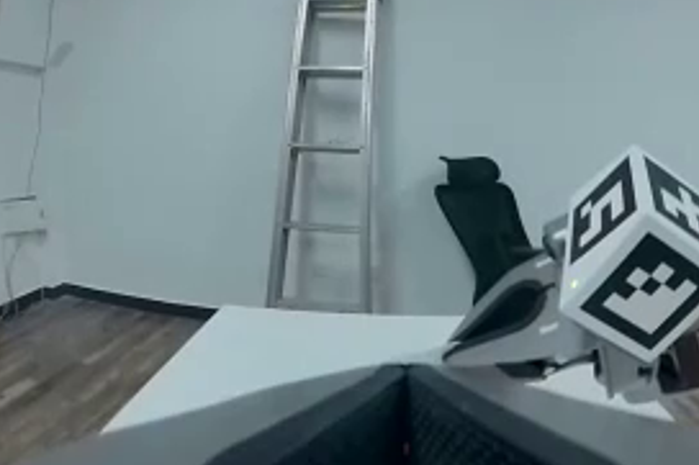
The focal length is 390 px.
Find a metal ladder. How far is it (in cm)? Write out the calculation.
Position in the image: (330, 147)
Endpoints: (286, 138), (376, 140)
Size in pixels = √((376 − 286)² + (140 − 138)²) = 90 px
Real size ≈ 38.9 cm
Distance from the camera = focal length × real size / size in pixels = 390 × 38.9 / 90 = 168.6 cm
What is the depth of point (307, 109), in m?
1.769
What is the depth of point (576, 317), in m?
0.170
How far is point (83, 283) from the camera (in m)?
1.865
